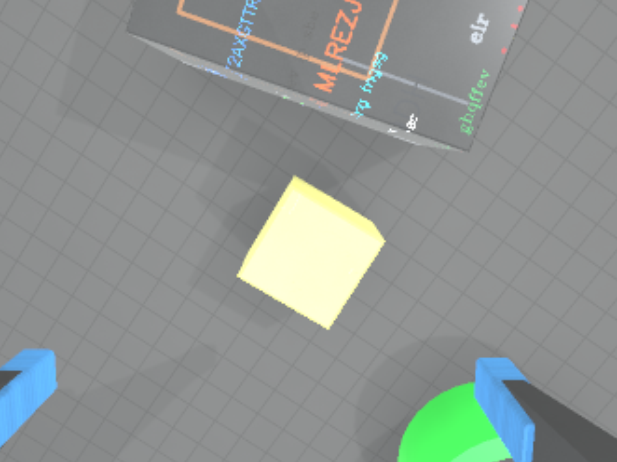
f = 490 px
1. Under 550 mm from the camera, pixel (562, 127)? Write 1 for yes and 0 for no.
1
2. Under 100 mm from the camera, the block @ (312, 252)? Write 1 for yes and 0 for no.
0
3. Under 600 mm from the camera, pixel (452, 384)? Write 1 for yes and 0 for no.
1
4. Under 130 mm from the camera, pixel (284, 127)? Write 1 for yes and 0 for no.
0
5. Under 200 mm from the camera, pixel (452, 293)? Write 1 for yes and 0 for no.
0
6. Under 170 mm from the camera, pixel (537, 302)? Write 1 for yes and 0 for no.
0
